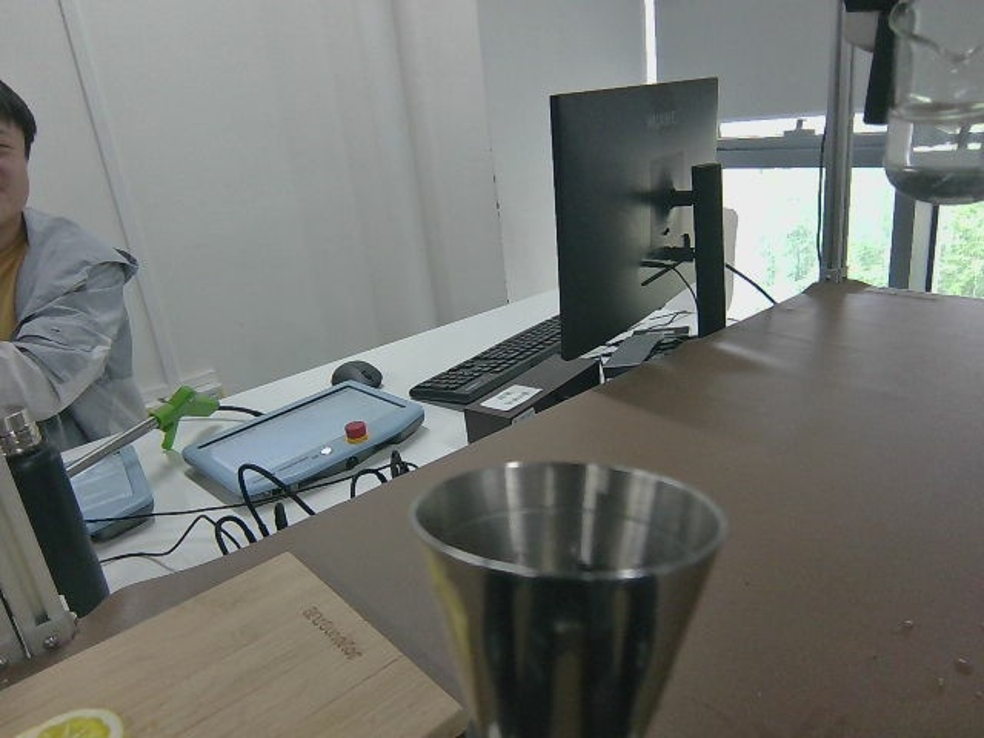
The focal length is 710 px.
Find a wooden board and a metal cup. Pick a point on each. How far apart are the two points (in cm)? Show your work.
Wooden board: pixel (265, 654), depth ≈ 47.8 cm
Metal cup: pixel (589, 638), depth ≈ 9.2 cm
Difference in the image plane ≈ 22.5 cm
Depth difference = 47.8 - 9.2 = 38.6 cm
Distance = √(difference in the image plane² + depth difference²) = √(22.5² + 38.6²) = 44.7 cm
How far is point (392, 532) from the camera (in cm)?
62.9
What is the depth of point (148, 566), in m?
0.802
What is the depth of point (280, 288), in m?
2.646
